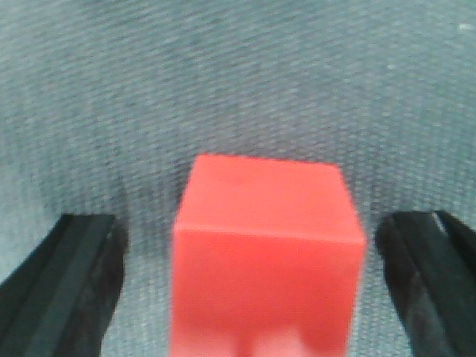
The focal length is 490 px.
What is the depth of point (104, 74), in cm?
11.9
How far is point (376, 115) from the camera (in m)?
0.118
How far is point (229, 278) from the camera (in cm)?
9.6
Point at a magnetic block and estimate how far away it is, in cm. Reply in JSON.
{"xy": [269, 238], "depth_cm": 9.3}
